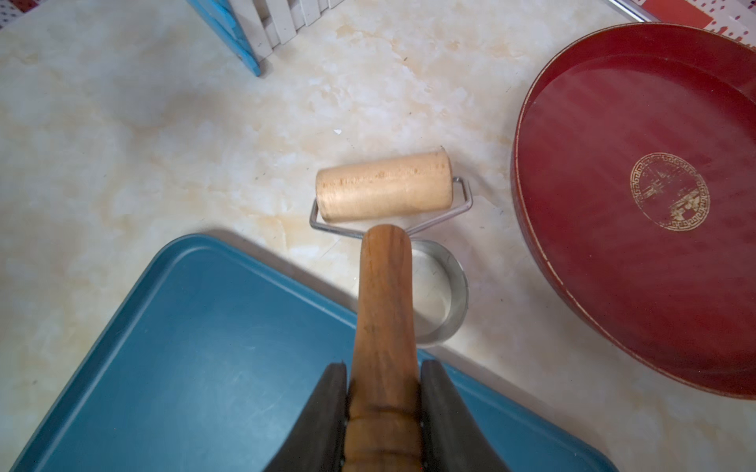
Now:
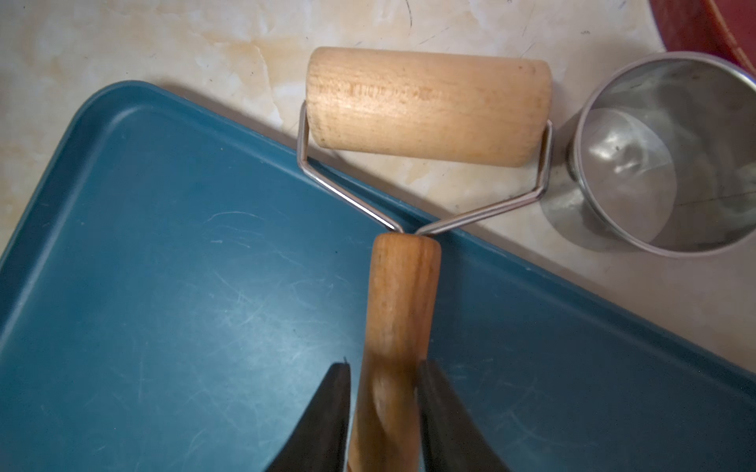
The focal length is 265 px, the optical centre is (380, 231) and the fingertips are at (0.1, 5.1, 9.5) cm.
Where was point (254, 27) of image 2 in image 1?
[277, 206]
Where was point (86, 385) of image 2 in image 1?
out of view
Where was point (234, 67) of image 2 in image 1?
[261, 232]
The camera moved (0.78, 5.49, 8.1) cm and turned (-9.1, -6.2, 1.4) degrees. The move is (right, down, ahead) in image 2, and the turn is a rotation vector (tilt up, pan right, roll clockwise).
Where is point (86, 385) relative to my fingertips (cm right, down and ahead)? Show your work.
In image 1: out of view, so can't triangulate
Depth by eye ~ 14.0 cm
Right of the camera ~ -15.6 cm
Down from the camera ~ 7.6 cm
Offset = (right, down, depth) - fingertips = (-15.6, 7.6, 14.0) - (0.1, 5.1, 9.5) = (-15.7, 2.5, 4.5) cm
Would the fingertips close on that exact spot? no
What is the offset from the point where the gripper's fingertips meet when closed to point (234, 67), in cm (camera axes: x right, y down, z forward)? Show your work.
In image 1: (261, 232)
Lens distortion: small, but non-square pixels can throw off triangulation
Depth by eye ~ 15.3 cm
Right of the camera ~ -8.5 cm
Down from the camera ~ -8.9 cm
Offset = (right, down, depth) - fingertips = (-8.5, -8.9, 15.3) - (0.1, 5.1, 9.5) = (-8.6, -14.0, 5.8) cm
Would the fingertips close on that exact spot? no
